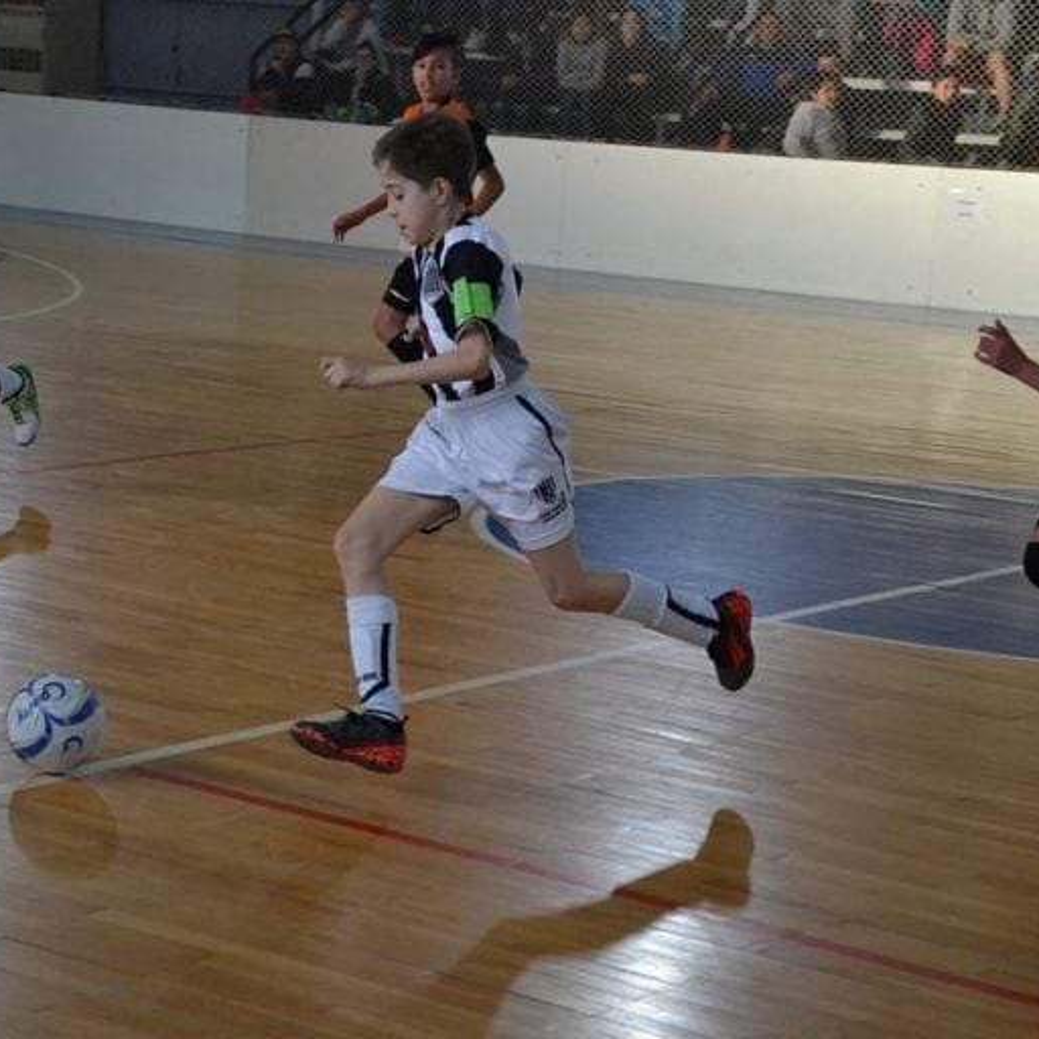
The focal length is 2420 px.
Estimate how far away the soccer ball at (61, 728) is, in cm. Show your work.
Edge pixels: (5, 721), (105, 721)
Real span ≈ 22.4 cm
Span in the image = 105 − 5 = 100 px
Depth = focal length × real span / span in the image = 2420 × 22.4 / 100 = 542.1 cm
